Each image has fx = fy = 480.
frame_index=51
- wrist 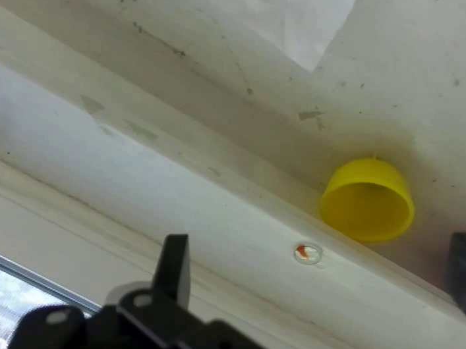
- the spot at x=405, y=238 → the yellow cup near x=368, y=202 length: 5.9 centimeters.
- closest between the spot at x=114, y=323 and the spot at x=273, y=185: The spot at x=114, y=323.
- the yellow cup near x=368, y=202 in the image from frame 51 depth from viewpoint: 33.4 centimeters.
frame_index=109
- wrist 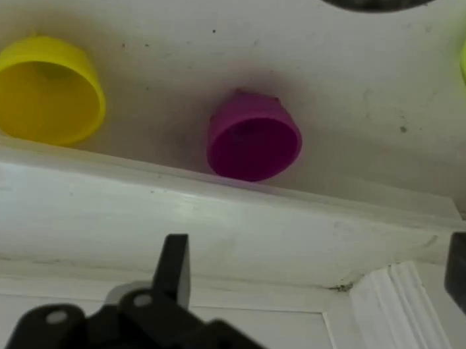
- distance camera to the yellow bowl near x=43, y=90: 26.7 centimeters.
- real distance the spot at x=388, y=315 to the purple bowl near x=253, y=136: 16.0 centimeters.
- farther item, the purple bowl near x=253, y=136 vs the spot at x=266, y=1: The purple bowl near x=253, y=136.
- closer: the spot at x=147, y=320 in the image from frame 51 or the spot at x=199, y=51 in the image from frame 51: The spot at x=147, y=320 in the image from frame 51.
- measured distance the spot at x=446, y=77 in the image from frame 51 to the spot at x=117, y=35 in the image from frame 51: 19.9 centimeters.
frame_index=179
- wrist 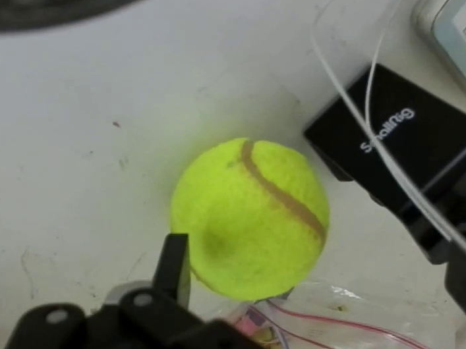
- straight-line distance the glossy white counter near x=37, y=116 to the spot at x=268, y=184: 8.0 centimeters.
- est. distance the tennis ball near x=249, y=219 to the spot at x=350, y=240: 15.1 centimeters.
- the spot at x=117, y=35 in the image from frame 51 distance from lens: 31.0 centimeters.
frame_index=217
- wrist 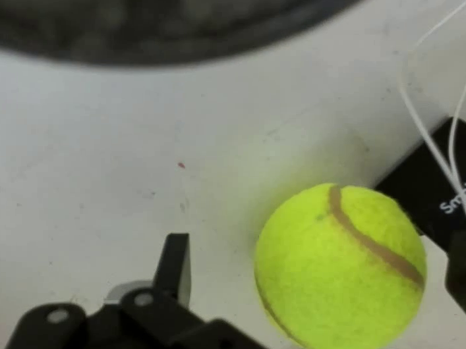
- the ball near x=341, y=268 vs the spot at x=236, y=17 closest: The spot at x=236, y=17.
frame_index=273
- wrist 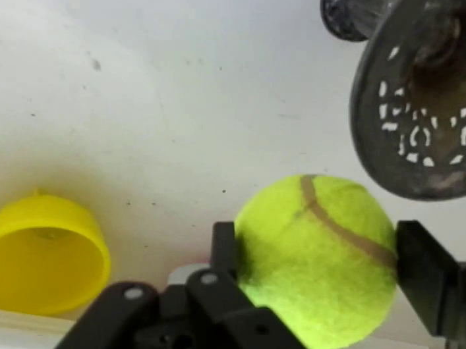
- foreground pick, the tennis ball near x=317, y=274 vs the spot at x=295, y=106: The tennis ball near x=317, y=274.
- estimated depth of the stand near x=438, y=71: 17.8 centimeters.
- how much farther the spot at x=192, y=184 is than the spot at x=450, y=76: 7.4 centimeters.
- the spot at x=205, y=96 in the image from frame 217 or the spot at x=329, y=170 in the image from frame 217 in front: The spot at x=205, y=96 in the image from frame 217.
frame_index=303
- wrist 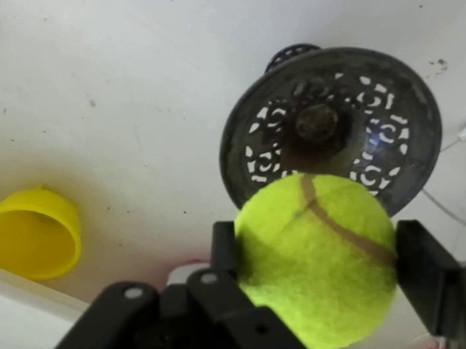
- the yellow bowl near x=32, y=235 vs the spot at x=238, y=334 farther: The yellow bowl near x=32, y=235.
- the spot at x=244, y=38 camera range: 26.4 centimeters.
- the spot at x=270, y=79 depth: 18.9 centimeters.
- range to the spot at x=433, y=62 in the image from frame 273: 17.9 centimeters.
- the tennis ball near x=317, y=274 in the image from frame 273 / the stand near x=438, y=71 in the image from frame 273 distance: 9.1 centimeters.
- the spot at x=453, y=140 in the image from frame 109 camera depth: 37.2 centimeters.
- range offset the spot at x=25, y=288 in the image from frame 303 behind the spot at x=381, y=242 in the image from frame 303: 12.5 centimeters.
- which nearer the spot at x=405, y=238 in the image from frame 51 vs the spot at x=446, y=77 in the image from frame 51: The spot at x=446, y=77 in the image from frame 51.
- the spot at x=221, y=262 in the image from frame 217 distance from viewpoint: 19.7 centimeters.
